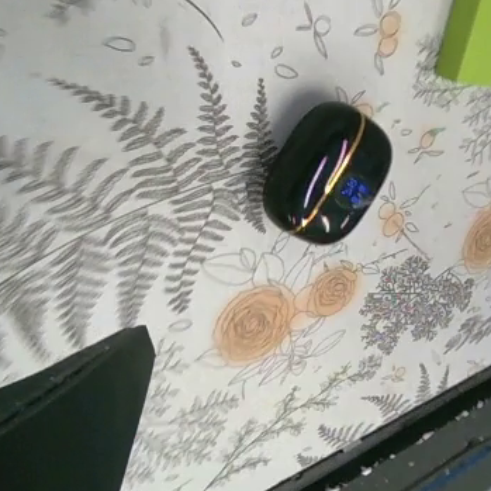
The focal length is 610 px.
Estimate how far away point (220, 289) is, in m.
0.244
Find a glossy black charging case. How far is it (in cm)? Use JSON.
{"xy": [331, 166], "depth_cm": 21.6}
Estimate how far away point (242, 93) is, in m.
0.210
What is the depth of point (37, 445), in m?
0.093
